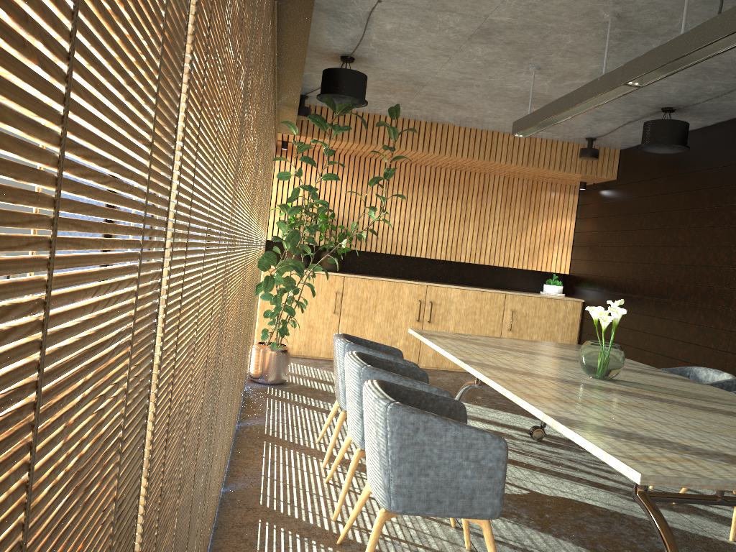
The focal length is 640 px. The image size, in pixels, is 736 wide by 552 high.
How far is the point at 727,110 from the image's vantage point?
21.8ft

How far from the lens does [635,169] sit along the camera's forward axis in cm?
873

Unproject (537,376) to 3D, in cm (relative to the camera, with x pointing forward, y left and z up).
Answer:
(408, -108, -64)

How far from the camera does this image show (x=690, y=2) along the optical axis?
4258mm

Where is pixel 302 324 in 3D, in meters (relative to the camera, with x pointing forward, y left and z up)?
(9.17, 0.95, -0.70)

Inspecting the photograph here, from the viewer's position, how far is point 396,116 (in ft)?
23.5

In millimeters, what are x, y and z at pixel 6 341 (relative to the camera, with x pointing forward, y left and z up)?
(444, 251, -45)

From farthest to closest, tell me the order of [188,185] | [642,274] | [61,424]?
[642,274] → [188,185] → [61,424]

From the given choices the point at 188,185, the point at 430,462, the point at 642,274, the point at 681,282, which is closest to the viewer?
the point at 188,185

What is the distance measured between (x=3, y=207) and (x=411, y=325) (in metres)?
5.43

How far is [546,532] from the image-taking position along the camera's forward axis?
154 inches

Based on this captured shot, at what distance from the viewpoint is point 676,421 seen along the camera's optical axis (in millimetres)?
3156

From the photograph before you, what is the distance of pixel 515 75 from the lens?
246 inches

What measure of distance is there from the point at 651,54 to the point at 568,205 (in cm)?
660

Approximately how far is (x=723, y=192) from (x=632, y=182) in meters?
1.90

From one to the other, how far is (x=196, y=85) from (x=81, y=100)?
65cm

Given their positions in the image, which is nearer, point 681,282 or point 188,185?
point 188,185

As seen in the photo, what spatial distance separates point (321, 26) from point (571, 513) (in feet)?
14.2

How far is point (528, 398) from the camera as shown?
3316mm

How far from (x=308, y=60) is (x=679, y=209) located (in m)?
4.71

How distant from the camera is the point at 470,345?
17.4 feet

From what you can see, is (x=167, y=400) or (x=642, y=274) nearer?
(x=167, y=400)

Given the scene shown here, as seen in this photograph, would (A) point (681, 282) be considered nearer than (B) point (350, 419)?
No
